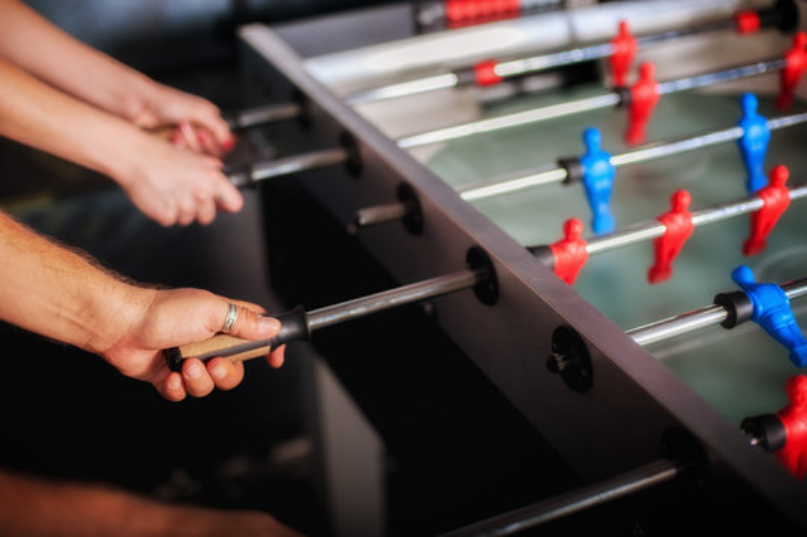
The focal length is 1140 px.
the blue player figure at (597, 181) distance to camera	116.0 centimeters.
the wooden handle grip at (240, 345) distance to camera	95.3 centimeters.
the red player figure at (672, 236) distance to camera	106.5 centimeters.
